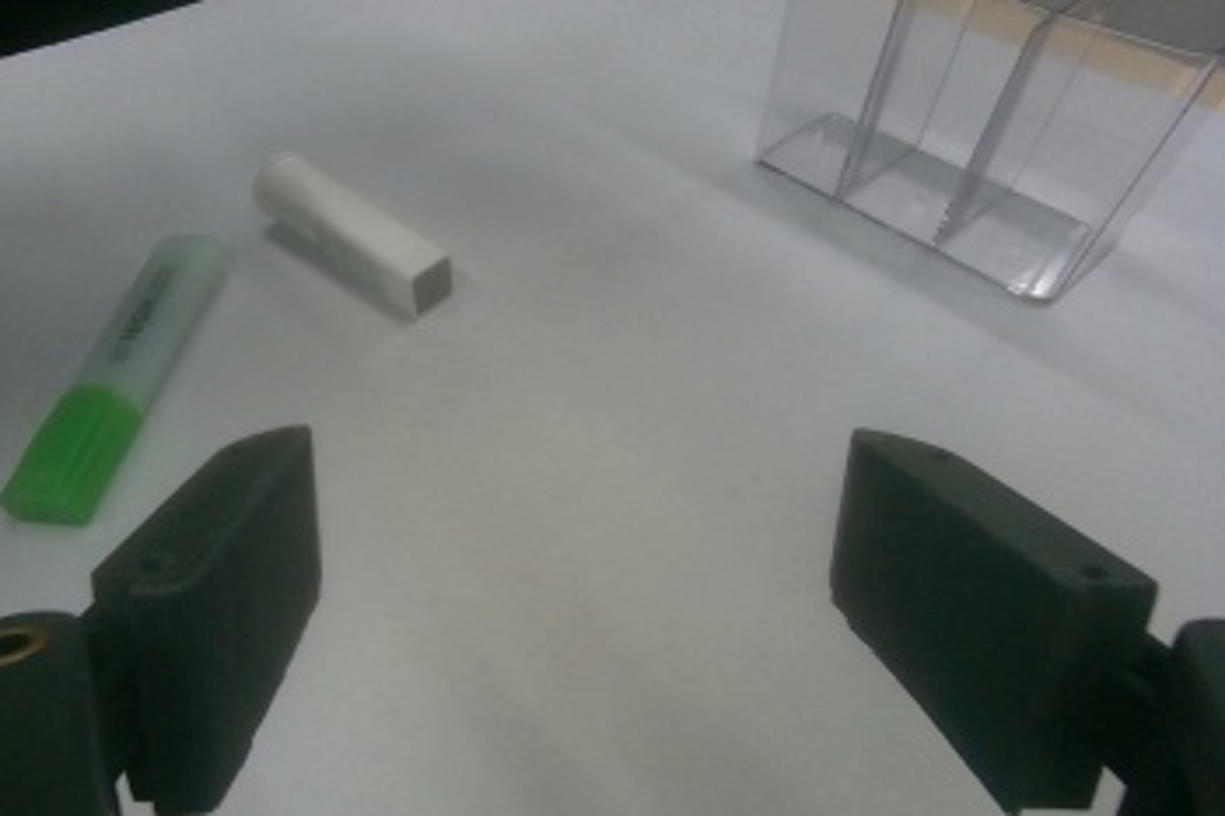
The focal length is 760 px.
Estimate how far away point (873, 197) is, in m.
0.28
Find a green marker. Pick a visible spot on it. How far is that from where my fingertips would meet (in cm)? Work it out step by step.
Where the fingertips would meet: at (566, 464), depth ≈ 11.2 cm
Green marker: at (113, 376), depth ≈ 23.8 cm
Forward = object depth - fingertip depth = 23.8 - 11.2 = 12.6 cm
Right of the fingertips ≈ -13.2 cm
Down from the fingertips ≈ -2.0 cm
Distance = √(forward² + right² + down²) = √(12.6² + (-13.2)² + (-2.0)²) = 18.4 cm
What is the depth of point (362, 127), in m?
0.35
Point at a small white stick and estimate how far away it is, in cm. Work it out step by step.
Position in the image: (351, 232)
Edges: (333, 264), (374, 203)
Span in the image = √((374 - 333)² + (264 - 203)²) = 73 px
Physical span ≈ 2.6 cm
Distance = focal length × physical span / span in the image = 760 × 2.6 / 73 = 27.1 cm
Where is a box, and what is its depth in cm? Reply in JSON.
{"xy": [988, 159], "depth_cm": 24.4}
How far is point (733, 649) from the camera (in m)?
0.19
